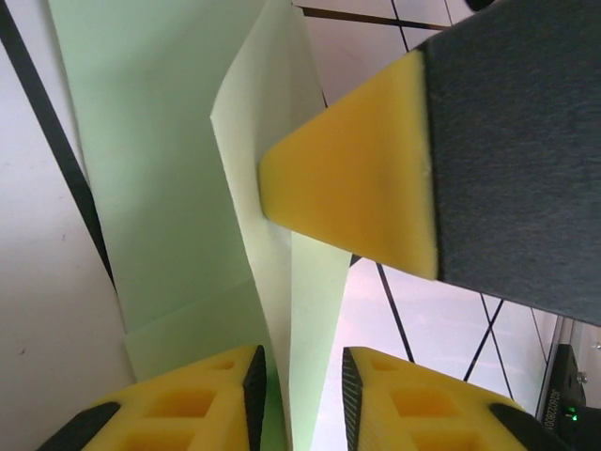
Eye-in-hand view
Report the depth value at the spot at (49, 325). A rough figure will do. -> It's 7 cm away.
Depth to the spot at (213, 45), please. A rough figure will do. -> Looks like 11 cm.
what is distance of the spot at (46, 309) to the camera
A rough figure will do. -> Its depth is about 7 cm.
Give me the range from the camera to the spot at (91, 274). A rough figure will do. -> 8 cm or so.
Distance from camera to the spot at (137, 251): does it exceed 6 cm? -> Yes.
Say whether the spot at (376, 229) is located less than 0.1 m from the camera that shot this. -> Yes.
